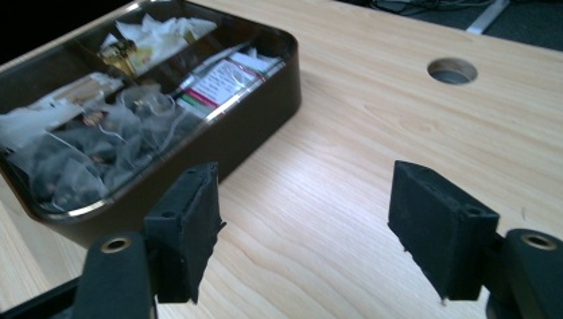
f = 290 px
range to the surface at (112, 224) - 19 cm
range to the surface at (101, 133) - 23 cm
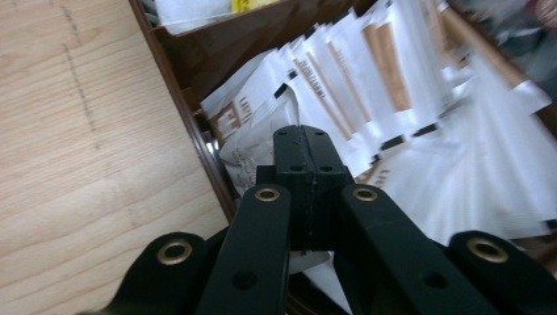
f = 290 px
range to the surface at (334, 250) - 9 cm
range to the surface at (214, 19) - 13 cm
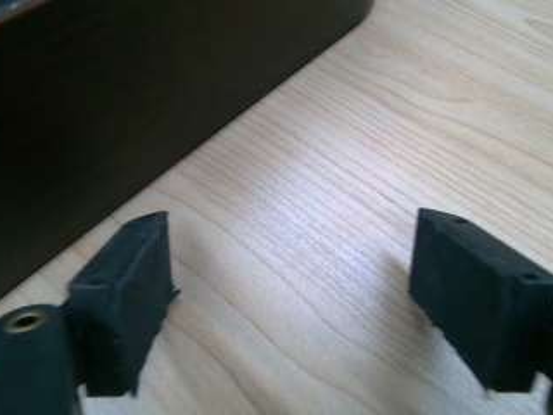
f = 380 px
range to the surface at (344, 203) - 12 cm
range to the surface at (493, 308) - 6 cm
